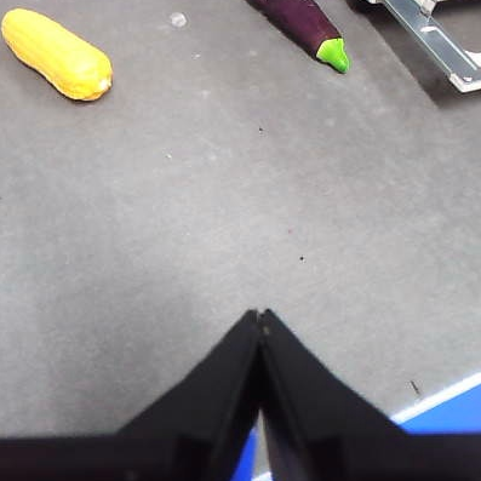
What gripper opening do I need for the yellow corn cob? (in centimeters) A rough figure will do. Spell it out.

Four centimetres

